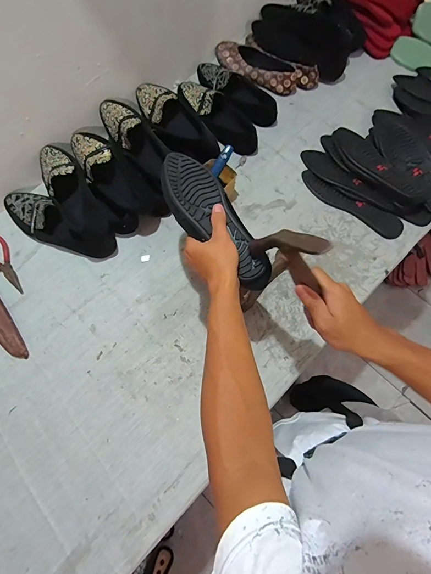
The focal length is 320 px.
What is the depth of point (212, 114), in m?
0.728
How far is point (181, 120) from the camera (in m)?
0.663
